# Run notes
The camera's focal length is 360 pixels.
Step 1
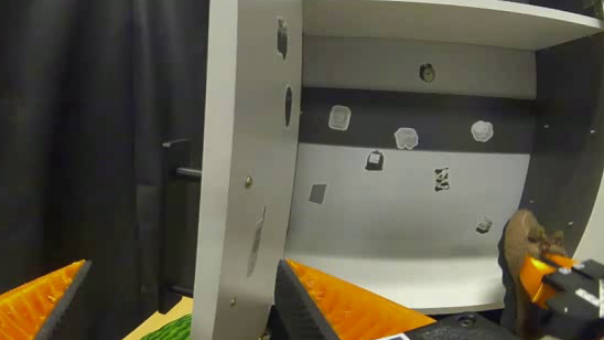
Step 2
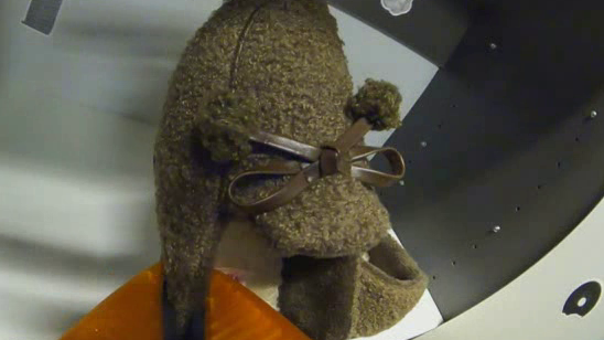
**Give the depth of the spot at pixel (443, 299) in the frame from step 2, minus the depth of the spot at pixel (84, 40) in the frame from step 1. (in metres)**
-0.283 meters

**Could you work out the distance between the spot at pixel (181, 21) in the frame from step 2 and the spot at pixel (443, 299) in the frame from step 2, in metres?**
about 0.457 meters

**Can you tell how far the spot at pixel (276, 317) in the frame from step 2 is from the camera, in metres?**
about 0.107 meters

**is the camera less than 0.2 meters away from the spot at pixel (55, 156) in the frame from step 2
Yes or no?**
no

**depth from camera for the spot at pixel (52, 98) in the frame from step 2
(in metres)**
about 0.274 meters

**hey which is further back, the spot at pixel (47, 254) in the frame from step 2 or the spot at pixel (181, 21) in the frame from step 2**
the spot at pixel (181, 21) in the frame from step 2

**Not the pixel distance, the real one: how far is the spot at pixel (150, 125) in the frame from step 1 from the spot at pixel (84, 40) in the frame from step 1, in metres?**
about 0.322 meters

